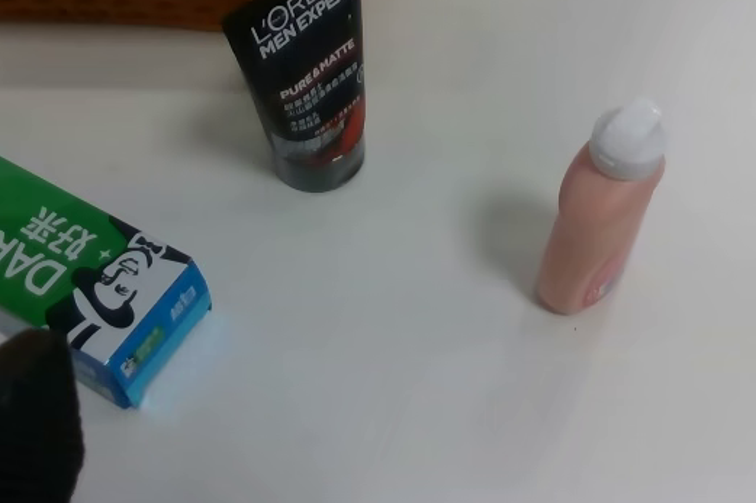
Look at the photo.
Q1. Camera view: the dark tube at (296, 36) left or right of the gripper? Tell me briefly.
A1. left

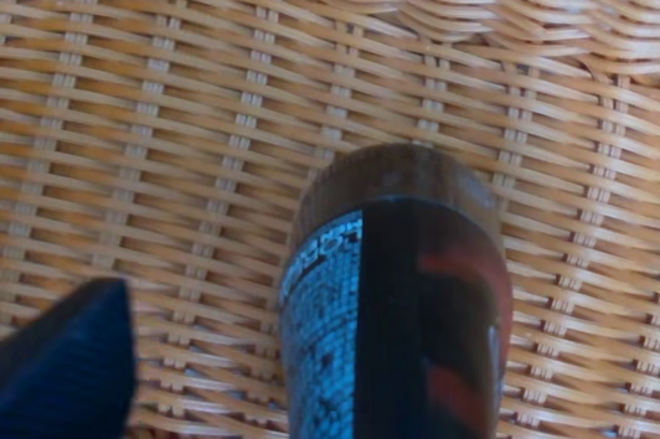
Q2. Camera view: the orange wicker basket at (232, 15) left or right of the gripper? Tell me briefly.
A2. left

